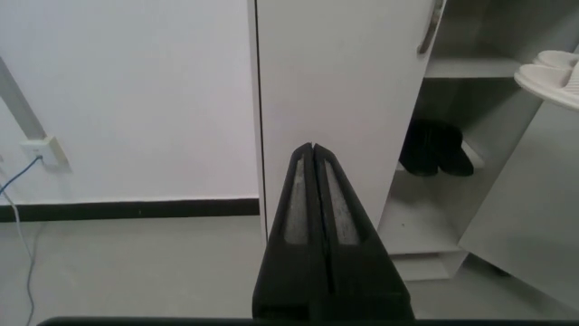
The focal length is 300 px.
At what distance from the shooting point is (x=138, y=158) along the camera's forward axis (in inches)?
31.56

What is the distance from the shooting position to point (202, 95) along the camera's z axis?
2.300 feet

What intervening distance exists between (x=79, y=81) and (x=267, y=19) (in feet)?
1.78

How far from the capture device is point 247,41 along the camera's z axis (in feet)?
2.06

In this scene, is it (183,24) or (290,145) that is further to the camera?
(183,24)

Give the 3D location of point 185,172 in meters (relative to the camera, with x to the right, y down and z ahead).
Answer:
(-0.290, 0.016, 0.839)

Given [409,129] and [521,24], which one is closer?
[521,24]

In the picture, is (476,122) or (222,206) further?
(222,206)

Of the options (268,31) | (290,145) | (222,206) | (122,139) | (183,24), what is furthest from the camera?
(222,206)

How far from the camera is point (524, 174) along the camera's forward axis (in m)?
0.54

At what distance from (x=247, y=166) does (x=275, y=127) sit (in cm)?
40.6

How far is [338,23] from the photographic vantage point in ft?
1.21

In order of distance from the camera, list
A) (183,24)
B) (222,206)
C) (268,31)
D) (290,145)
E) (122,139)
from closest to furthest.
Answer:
(268,31) → (290,145) → (183,24) → (122,139) → (222,206)

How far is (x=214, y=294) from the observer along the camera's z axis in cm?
76.3

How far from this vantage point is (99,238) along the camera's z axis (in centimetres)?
88.0

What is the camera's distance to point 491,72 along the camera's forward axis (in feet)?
1.64

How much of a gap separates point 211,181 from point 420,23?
66.5 centimetres

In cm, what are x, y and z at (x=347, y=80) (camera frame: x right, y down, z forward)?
(8.3, -12.2, 41.6)

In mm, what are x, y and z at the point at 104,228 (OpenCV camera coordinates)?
(-563, 189, 904)

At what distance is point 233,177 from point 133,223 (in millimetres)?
361

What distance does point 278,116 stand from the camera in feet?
1.44

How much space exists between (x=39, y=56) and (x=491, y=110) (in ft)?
3.15

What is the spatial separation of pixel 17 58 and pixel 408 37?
77.5cm
